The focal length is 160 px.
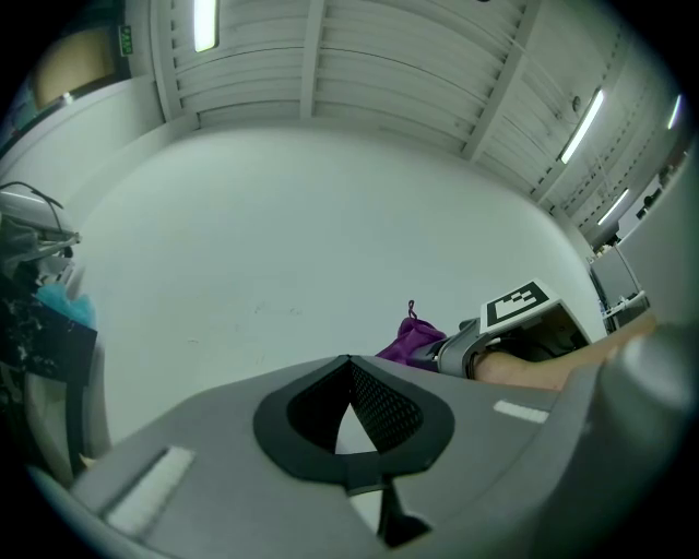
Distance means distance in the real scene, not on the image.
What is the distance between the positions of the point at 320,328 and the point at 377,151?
110.4 centimetres

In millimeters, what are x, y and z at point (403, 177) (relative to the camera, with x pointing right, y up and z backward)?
(262, 497, -723)

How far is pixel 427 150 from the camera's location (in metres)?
1.244

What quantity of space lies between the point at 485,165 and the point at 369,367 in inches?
128.32

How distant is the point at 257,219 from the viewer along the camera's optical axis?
425mm

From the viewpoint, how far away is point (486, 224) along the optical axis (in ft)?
2.139

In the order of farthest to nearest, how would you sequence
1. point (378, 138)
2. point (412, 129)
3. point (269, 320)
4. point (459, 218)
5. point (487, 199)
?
point (412, 129) > point (378, 138) > point (487, 199) > point (459, 218) > point (269, 320)

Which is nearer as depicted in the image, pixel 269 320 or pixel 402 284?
pixel 269 320

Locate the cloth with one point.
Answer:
[414,342]

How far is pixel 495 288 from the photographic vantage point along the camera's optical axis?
0.436 metres

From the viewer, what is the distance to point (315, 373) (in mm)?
81

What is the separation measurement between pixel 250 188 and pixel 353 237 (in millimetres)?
430

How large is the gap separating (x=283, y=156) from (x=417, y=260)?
2.586ft

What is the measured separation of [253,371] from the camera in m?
0.241

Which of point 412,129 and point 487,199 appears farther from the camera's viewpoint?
point 412,129

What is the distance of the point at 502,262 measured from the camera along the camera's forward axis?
1.707 feet

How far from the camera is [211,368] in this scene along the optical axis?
0.734 ft

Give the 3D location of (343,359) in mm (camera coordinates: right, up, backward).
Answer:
(-5, -55, -102)
